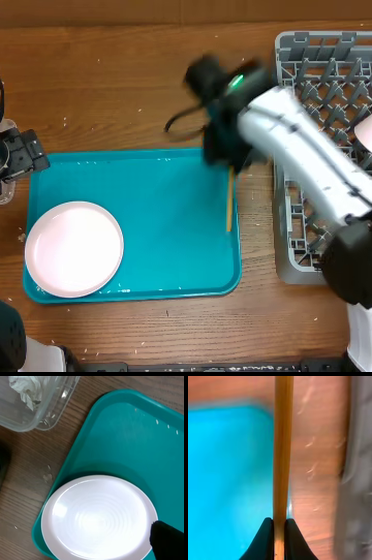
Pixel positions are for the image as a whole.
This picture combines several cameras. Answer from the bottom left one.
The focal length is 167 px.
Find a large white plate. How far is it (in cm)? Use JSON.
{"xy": [99, 516], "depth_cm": 28.5}
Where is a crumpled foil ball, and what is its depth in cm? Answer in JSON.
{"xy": [25, 388], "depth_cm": 19.9}
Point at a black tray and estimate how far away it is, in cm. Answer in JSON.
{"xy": [2, 460], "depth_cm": 25.9}
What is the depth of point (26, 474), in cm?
27.9
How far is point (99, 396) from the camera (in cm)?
23.6
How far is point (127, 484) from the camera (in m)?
0.259
